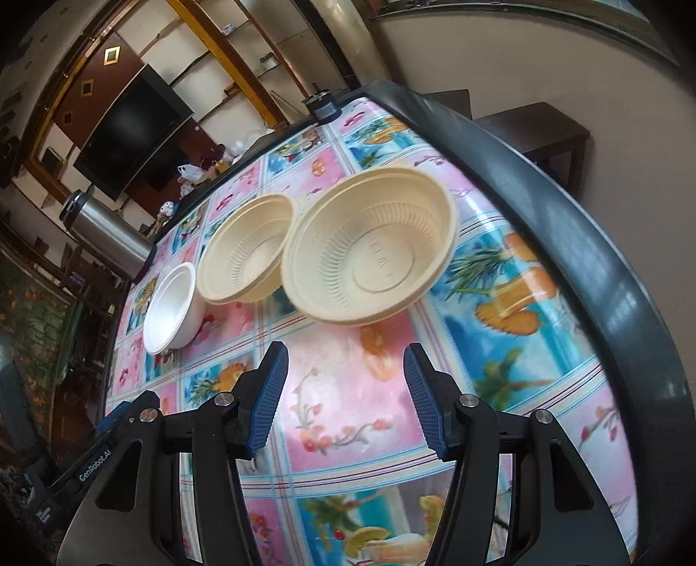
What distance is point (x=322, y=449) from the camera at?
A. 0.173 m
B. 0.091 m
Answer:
A. 0.173 m
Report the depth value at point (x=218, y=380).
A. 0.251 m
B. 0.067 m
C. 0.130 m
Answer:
A. 0.251 m
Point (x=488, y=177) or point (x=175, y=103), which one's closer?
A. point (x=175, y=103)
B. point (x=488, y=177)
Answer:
B. point (x=488, y=177)
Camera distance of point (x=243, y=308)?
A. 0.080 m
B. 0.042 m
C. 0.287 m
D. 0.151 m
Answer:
C. 0.287 m
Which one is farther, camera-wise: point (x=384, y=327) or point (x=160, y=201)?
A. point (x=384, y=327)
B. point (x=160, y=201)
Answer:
B. point (x=160, y=201)
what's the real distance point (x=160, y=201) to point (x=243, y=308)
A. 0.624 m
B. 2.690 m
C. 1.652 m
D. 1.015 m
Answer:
B. 2.690 m
